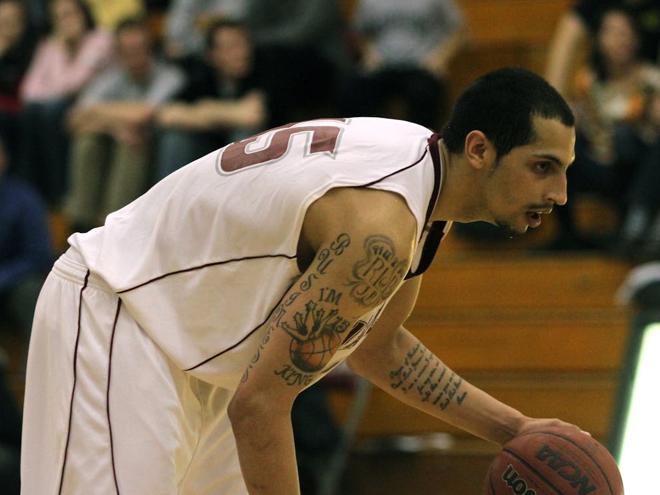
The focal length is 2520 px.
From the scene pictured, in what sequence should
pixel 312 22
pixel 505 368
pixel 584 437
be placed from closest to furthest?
pixel 584 437
pixel 505 368
pixel 312 22

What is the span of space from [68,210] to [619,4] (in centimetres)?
442

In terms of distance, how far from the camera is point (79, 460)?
250 inches

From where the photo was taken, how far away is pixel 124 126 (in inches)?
727

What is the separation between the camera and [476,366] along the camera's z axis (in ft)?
51.7

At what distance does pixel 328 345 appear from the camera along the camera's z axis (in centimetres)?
581

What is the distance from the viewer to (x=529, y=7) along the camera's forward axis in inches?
804

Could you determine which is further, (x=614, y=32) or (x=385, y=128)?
(x=614, y=32)

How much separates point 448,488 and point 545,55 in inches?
217

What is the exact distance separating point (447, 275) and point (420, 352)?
9261 mm

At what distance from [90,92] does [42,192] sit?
1020 mm

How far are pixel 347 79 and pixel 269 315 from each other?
12.2 meters

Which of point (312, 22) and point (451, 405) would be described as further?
point (312, 22)

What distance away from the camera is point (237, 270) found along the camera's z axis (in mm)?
6293

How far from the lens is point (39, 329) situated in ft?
21.7

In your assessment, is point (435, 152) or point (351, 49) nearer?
point (435, 152)

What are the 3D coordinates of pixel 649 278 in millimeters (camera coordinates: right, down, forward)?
(1809, 174, 14272)

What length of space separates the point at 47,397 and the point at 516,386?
29.4 ft

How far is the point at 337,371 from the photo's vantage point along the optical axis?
52.1ft

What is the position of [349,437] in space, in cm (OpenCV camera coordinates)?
(12, 114, 1517)

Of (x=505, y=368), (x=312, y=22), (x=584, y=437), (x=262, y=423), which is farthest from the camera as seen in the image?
(x=312, y=22)

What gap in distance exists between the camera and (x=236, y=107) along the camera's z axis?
1766cm

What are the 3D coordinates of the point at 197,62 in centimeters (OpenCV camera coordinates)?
(-99, -139, 1886)
